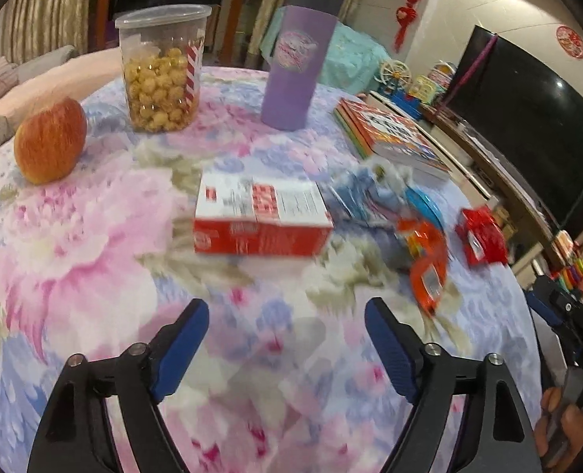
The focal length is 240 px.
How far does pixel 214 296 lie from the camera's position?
0.132 meters

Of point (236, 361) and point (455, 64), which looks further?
point (455, 64)

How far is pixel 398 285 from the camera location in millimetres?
171

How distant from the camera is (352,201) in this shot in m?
0.201

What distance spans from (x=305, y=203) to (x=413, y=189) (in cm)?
8.6

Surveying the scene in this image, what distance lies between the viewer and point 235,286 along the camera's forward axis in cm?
13.9

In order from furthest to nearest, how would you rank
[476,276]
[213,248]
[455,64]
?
[455,64], [476,276], [213,248]

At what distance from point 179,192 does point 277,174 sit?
3.64 inches

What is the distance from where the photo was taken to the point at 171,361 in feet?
0.228

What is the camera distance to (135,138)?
0.214 meters

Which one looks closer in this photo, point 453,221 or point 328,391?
point 328,391

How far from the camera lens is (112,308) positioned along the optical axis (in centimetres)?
10.8

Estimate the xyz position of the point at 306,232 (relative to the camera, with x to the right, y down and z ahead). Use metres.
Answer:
(0.010, -0.002, 0.150)

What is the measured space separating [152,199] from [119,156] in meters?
0.089

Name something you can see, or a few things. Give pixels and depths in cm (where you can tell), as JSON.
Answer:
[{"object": "orange wrapper", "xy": [427, 269], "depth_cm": 15.9}, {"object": "purple tumbler", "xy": [296, 58], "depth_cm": 21.5}, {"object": "apple", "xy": [50, 140]}, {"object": "TV", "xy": [532, 128]}, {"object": "floral tablecloth", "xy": [80, 253], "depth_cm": 11.9}]

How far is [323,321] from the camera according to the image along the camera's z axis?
5.46 inches

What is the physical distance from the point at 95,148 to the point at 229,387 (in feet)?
0.880

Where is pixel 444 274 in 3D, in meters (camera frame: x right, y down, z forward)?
(0.126, 0.031, 0.169)
